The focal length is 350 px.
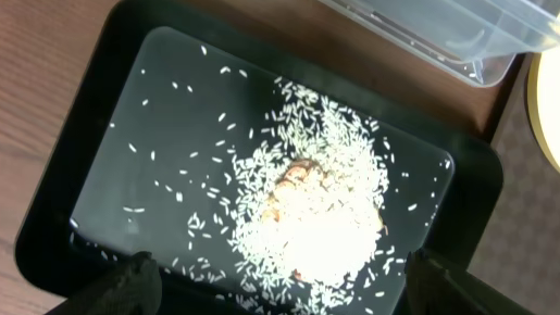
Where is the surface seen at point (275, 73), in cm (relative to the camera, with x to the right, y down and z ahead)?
(-0.3, -5.9, 24.7)

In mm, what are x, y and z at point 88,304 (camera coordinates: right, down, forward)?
(-36, 28, 66)

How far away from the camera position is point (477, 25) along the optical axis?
0.251 metres

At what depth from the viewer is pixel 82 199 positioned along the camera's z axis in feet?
0.796

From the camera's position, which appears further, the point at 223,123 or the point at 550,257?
the point at 550,257

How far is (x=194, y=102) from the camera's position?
244 mm

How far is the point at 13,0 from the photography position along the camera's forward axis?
22.7 centimetres

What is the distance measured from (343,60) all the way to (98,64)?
0.162 m

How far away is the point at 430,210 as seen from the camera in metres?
0.274

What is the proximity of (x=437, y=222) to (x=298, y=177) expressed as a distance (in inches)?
4.54

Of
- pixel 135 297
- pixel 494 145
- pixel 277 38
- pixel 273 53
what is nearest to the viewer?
pixel 135 297

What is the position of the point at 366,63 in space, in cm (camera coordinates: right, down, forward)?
(6.4, -6.9, 25.8)

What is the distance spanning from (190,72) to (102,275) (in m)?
0.155

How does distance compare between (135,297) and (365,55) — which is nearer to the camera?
(135,297)

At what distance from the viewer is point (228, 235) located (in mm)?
256

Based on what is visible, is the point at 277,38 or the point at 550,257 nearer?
the point at 277,38

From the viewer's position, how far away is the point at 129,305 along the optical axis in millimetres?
82

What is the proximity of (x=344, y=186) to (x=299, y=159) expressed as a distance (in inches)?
1.52

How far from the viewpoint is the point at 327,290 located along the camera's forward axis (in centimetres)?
27.0

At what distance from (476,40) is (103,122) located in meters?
0.271

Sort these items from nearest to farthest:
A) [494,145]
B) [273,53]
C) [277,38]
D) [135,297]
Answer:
[135,297] < [273,53] < [277,38] < [494,145]

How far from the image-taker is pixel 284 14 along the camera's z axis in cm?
24.7

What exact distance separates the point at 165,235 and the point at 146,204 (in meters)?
0.026
